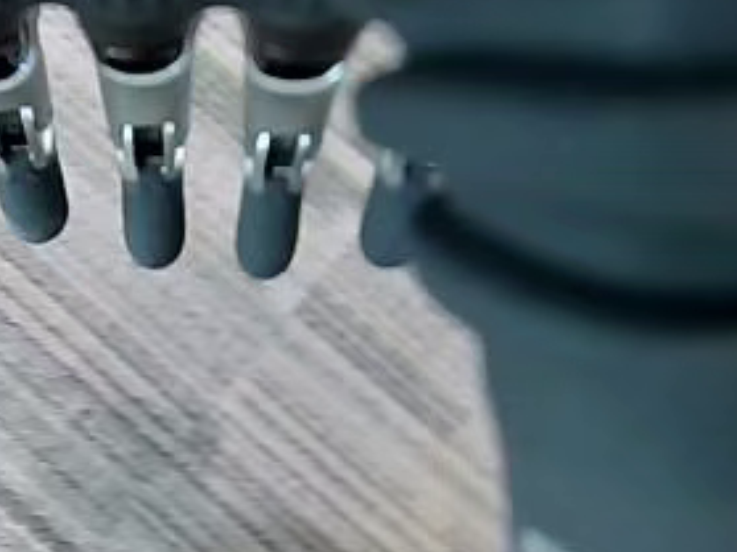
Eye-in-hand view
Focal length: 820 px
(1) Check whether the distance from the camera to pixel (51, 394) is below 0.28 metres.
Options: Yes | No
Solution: No
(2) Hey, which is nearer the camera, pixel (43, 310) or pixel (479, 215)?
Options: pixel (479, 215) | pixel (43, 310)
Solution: pixel (479, 215)
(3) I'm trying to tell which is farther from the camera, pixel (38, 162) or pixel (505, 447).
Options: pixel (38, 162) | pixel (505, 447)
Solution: pixel (38, 162)
